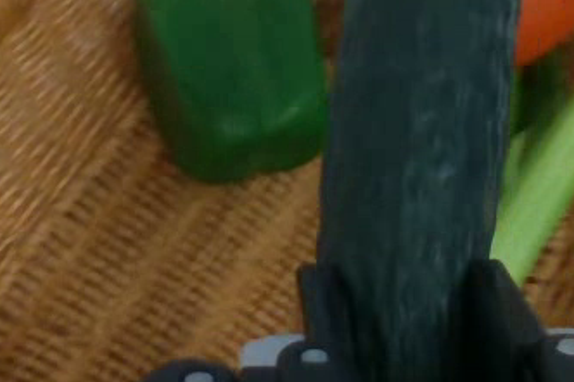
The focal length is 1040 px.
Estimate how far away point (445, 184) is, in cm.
17.9
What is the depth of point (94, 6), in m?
0.408
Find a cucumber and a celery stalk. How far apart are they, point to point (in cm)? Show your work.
Cucumber: at (412, 170), depth ≈ 17.9 cm
Celery stalk: at (569, 151), depth ≈ 35.9 cm
Difference in the image plane ≈ 8.5 cm
Depth difference = 35.9 − 17.9 = 18.0 cm
Total distance = √(difference in the image plane² + depth difference²) = √(8.5² + 18.0²) = 19.9 cm
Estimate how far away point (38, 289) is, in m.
0.387
